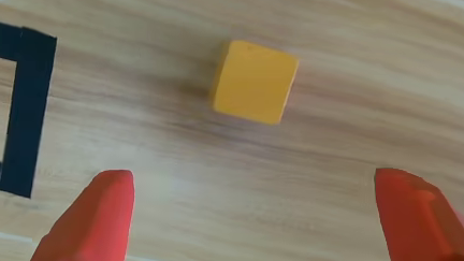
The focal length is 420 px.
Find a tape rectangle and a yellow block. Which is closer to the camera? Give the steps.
Tape rectangle: pixel (27, 109), depth ≈ 25.2 cm
Yellow block: pixel (255, 82), depth ≈ 22.5 cm
Depths: 22.5 < 25.2
Closer: yellow block
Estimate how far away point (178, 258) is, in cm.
29.2
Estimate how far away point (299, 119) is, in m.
0.276
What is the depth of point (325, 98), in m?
0.274
